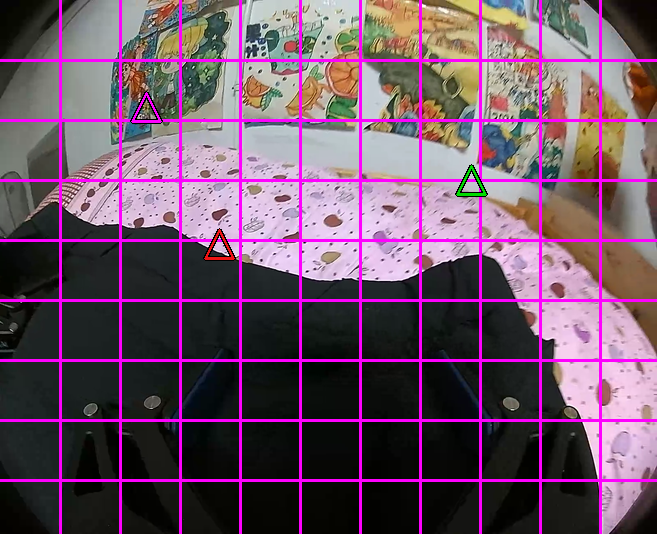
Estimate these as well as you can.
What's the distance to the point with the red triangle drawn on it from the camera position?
22.8 cm

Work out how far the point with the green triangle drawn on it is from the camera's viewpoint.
47.3 cm

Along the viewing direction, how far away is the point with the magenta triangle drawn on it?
44.6 cm

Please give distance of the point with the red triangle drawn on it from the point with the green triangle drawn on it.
52.1 cm

